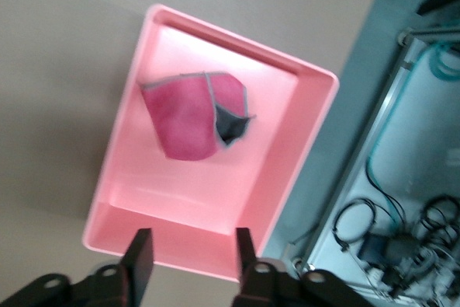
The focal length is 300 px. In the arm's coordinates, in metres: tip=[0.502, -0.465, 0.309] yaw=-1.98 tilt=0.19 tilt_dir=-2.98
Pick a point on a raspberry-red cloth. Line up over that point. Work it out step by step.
Raspberry-red cloth: at (188, 120)
Where the gripper would land: (184, 121)
Error right in the picture ~ 0.007 m
Error up in the picture ~ 0.002 m
Picture right, in the arm's axes = (cos(yaw), sin(yaw)) = (cos(-1.98), sin(-1.98)) = (-0.398, -0.917)
Picture up, in the arm's axes = (-sin(yaw), cos(yaw)) = (0.917, -0.398)
Move = error right * picture right + error up * picture up = 0.007 * (-0.398, -0.917) + 0.002 * (0.917, -0.398) = (-0.001, -0.007) m
Target = tip + move = (0.502, -0.465) + (-0.001, -0.007) = (0.501, -0.472) m
Length of the move = sqrt((-0.001)**2 + (-0.007)**2) = 0.007 m
Lined up before the move (within 0.02 m)? 0.007 < 0.02, so yes
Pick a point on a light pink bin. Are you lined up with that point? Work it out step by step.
Light pink bin: at (290, 170)
Where the gripper would land: (184, 121)
Error right in the picture ~ 0.143 m
Error up in the picture ~ -0.062 m
Picture right, in the arm's axes = (cos(yaw), sin(yaw)) = (cos(-1.98), sin(-1.98)) = (-0.398, -0.917)
Picture up, in the arm's axes = (-sin(yaw), cos(yaw)) = (0.917, -0.398)
Move = error right * picture right + error up * picture up = 0.143 * (-0.398, -0.917) + (-0.062) * (0.917, -0.398) = (-0.114, -0.106) m
Target = tip + move = (0.502, -0.465) + (-0.114, -0.106) = (0.388, -0.571) m
Length of the move = sqrt((-0.114)**2 + (-0.106)**2) = 0.156 m
Lined up (within 0.02 m)? 0.156 >= 0.02, so no
